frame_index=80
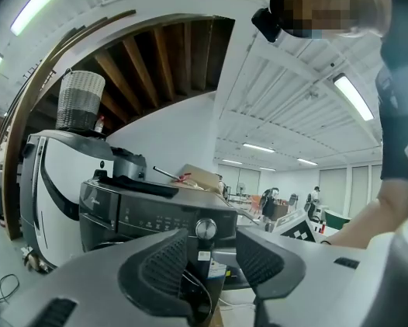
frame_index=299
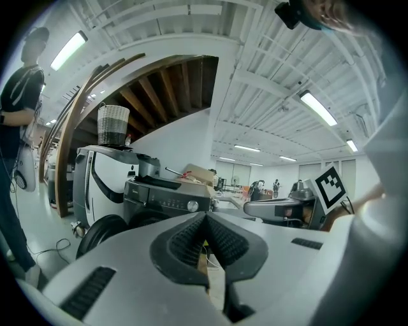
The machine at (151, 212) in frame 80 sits 0.3 m from the camera.
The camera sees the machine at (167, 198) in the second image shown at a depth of 0.5 m.
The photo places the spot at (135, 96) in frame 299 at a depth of 1.1 m.
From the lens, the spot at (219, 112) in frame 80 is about 2.3 m away.
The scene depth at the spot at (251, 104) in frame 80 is 2.3 m.
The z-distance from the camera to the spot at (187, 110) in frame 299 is 1.9 m.
